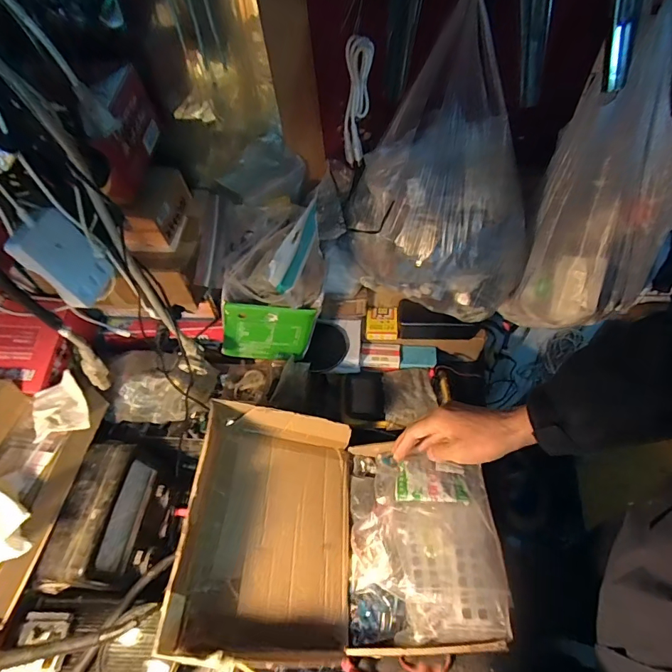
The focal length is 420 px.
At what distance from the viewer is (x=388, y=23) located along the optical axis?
0.415 meters

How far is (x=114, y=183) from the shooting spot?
0.523m

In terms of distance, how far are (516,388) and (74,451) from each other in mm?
996

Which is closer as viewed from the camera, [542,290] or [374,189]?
[374,189]

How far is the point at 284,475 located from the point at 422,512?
0.191m

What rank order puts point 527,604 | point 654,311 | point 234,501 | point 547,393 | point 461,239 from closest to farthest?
1. point 547,393
2. point 461,239
3. point 234,501
4. point 654,311
5. point 527,604

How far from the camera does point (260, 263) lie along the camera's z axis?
0.573m

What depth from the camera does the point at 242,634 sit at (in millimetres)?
461

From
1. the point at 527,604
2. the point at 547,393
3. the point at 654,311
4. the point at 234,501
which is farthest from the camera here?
the point at 527,604

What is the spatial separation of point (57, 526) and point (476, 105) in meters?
0.665

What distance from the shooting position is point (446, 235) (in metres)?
0.484

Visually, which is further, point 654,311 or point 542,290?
point 654,311

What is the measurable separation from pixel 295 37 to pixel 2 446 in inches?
23.55

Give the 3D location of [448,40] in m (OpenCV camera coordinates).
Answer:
(0.119, -0.311, 0.429)

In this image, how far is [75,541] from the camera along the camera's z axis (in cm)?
50.2

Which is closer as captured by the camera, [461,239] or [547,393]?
[547,393]

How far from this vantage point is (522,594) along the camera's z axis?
108.4 cm

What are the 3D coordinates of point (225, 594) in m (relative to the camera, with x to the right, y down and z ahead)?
(-0.120, 0.285, 0.478)

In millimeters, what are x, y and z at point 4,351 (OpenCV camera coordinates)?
(-444, 20, 596)

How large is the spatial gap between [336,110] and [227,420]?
44.2 centimetres

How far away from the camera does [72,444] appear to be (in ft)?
1.722

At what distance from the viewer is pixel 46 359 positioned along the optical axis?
1.968ft

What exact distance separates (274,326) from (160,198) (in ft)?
0.781
